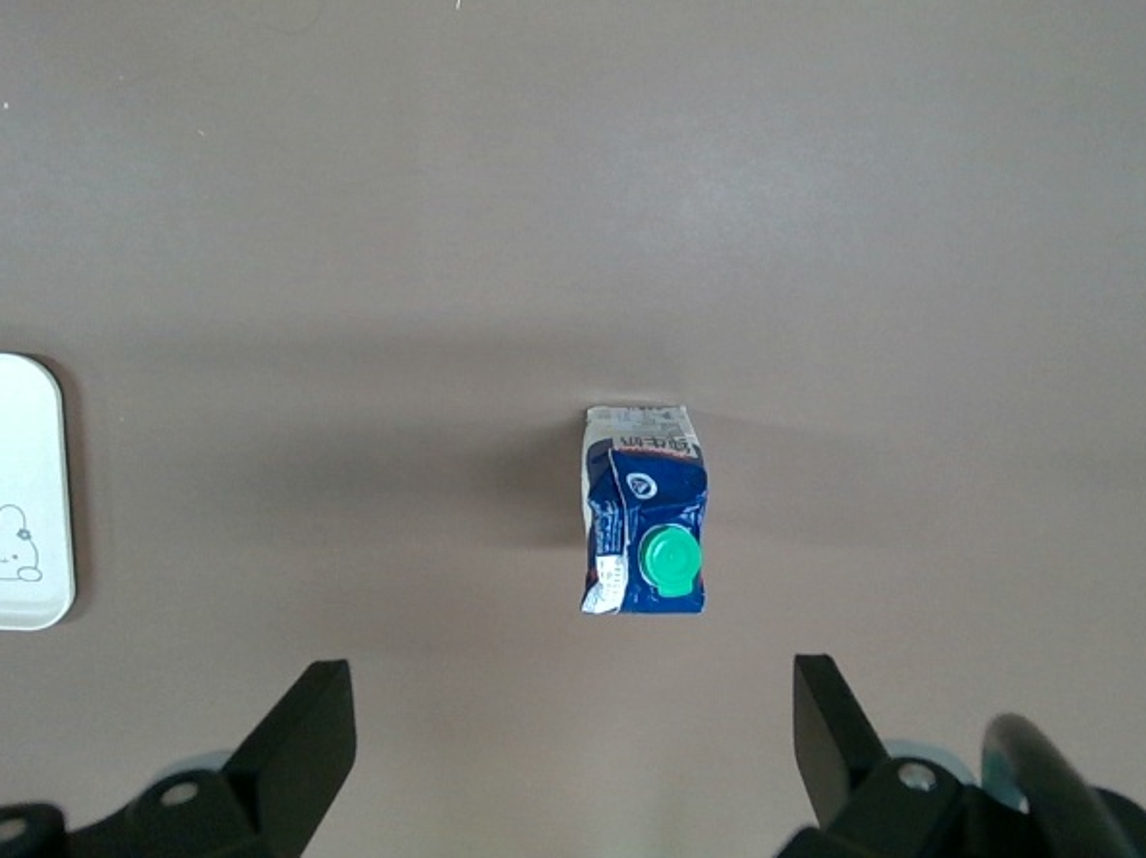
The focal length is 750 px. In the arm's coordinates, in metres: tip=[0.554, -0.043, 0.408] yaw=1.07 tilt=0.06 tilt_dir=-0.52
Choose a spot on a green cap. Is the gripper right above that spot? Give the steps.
Green cap: at (667, 547)
Where the gripper would land: (603, 381)
Offset right in the picture ~ 0.035 m
Offset up in the picture ~ -0.057 m
Picture right, in the arm's axes = (cos(yaw), sin(yaw)) = (cos(1.07), sin(1.07)) = (0.480, 0.877)
Picture up, in the arm's axes = (-sin(yaw), cos(yaw)) = (-0.877, 0.480)
Move = offset right * picture right + offset up * picture up = 0.035 * (0.480, 0.877) + (-0.057) * (-0.877, 0.480) = (0.067, 0.003) m
Goal = tip + move = (0.554, -0.043) + (0.067, 0.003) = (0.621, -0.040) m
Length of the move = sqrt(0.067**2 + 0.003**2) = 0.067 m
Lined up (within 0.02 m)? 0.067 >= 0.02, so no
